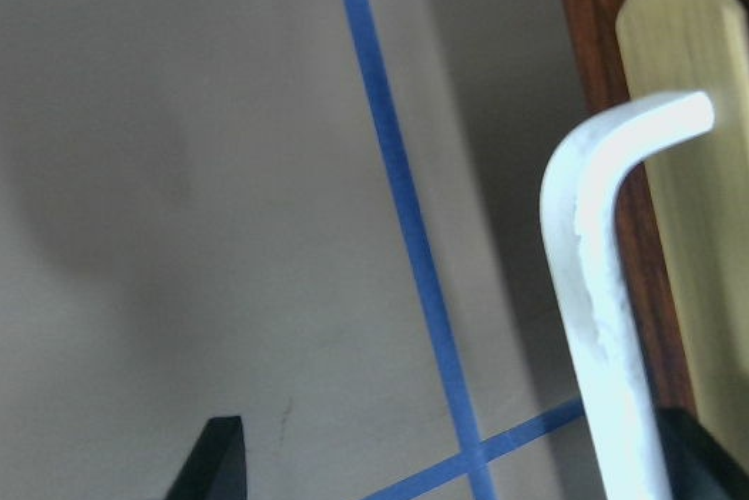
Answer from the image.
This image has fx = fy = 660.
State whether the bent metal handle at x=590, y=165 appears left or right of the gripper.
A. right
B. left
A
